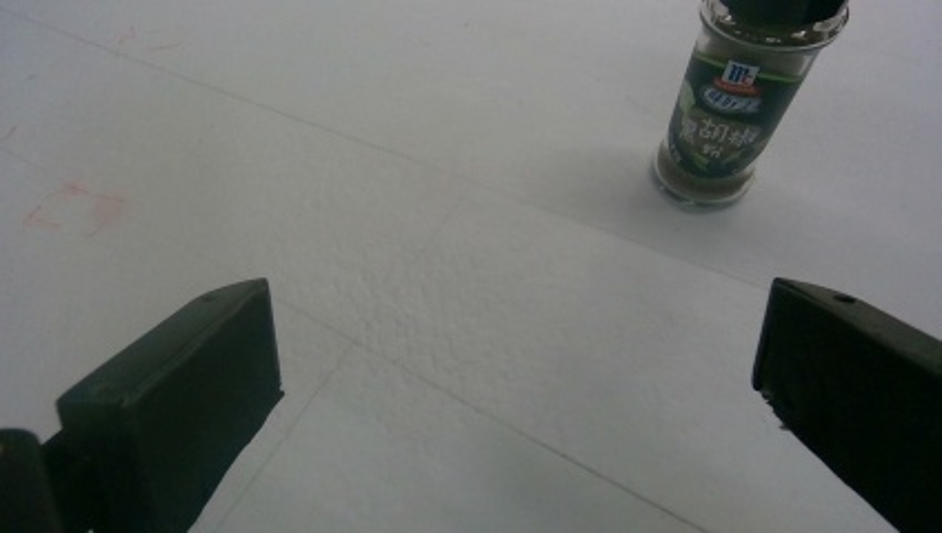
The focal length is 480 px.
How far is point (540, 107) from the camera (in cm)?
25.6
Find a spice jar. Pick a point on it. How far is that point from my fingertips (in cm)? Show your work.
Where the fingertips would meet: at (508, 294), depth ≈ 11.2 cm
Spice jar: at (763, 38), depth ≈ 14.7 cm
Ahead = object depth - fingertip depth = 14.7 - 11.2 = 3.5 cm
Right of the fingertips ≈ 8.1 cm
Down from the fingertips ≈ -7.6 cm
Straight-line distance = √(ahead² + right² + down²) = √(3.5² + 8.1² + (-7.6)²) = 11.6 cm
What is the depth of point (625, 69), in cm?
26.8
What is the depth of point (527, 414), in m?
0.170
